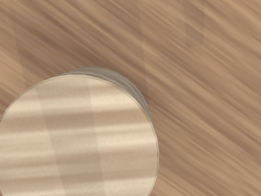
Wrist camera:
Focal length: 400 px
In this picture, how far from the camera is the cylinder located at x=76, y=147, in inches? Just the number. 5.1
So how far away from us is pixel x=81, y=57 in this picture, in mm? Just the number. 186
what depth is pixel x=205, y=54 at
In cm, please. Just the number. 18.6
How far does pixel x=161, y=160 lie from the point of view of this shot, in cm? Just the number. 19.2
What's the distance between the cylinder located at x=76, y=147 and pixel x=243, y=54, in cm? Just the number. 9.7
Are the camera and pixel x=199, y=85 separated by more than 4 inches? yes
